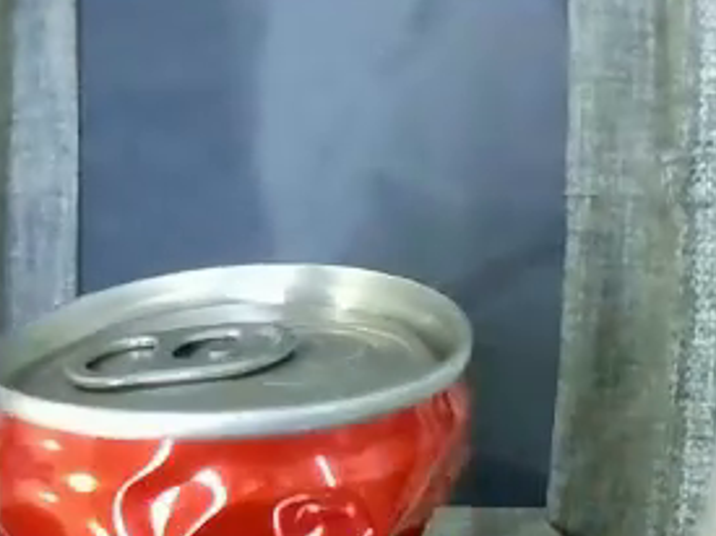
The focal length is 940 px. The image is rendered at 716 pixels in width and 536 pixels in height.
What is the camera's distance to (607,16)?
0.273 meters

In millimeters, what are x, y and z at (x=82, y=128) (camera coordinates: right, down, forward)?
(-91, -47, 303)

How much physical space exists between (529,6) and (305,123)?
0.258ft

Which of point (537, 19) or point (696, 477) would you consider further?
point (537, 19)

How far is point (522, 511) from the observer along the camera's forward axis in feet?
0.945

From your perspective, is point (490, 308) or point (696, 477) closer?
point (696, 477)

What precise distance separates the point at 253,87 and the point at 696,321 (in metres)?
0.156

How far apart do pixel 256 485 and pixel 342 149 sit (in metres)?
0.212

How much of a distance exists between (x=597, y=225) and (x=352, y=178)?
7.7 cm

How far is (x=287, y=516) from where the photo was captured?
89 mm

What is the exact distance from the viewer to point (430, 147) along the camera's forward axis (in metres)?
0.289

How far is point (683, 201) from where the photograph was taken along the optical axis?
227 mm

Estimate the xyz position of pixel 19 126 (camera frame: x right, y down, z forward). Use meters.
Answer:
(-0.114, -0.049, 0.303)

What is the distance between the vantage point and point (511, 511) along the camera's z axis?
0.289 meters

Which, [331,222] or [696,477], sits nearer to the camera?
[696,477]

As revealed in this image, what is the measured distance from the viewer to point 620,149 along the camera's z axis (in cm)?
27.6

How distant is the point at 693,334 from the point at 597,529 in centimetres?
9.3

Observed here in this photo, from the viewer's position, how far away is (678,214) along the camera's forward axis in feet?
0.778

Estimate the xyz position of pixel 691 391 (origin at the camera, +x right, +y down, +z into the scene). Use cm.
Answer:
(7.8, 2.8, 21.1)

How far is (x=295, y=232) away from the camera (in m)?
0.297
